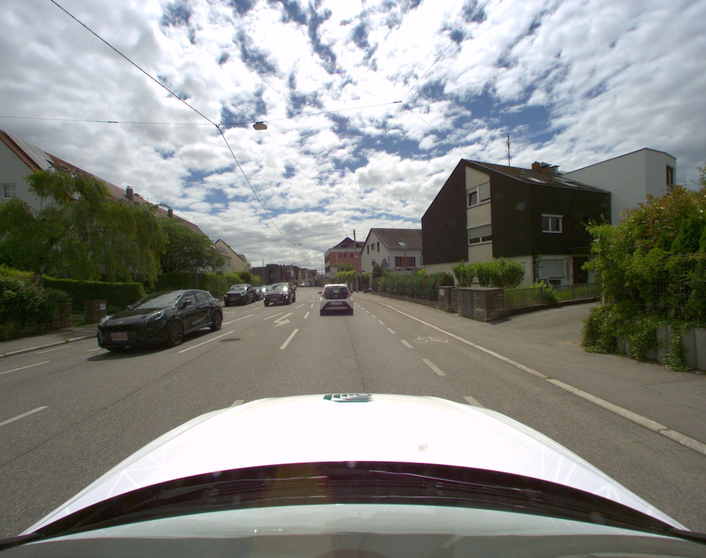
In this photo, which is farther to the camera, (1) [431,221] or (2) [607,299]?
(1) [431,221]

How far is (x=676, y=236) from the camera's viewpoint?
5.09m

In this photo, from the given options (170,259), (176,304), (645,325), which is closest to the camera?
(645,325)

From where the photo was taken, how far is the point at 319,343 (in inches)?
290

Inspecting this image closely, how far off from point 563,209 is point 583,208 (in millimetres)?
1894

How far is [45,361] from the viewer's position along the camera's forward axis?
685 cm

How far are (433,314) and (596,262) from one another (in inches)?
290

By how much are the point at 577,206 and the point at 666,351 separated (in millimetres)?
18608

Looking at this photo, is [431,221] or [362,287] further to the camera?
[362,287]

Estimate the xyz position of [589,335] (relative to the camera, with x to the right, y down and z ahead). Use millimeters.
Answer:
(4771, 1139, 6189)

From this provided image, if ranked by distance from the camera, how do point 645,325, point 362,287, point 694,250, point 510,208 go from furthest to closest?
point 362,287 → point 510,208 → point 645,325 → point 694,250

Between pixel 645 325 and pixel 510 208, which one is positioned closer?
pixel 645 325

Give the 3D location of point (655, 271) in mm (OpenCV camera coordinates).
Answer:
(5150, -124, 5261)

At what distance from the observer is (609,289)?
19.5ft

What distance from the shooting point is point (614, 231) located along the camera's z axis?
6963 millimetres

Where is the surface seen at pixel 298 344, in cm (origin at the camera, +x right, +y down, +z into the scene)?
(-139, 162, 739)

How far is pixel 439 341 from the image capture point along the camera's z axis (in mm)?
7633

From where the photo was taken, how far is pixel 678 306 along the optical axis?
485cm

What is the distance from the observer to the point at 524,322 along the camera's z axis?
9.77 metres

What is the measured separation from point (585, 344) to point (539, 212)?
47.6ft

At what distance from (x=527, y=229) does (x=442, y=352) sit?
49.8 feet

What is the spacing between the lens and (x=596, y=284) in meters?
6.25

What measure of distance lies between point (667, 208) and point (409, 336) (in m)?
5.68
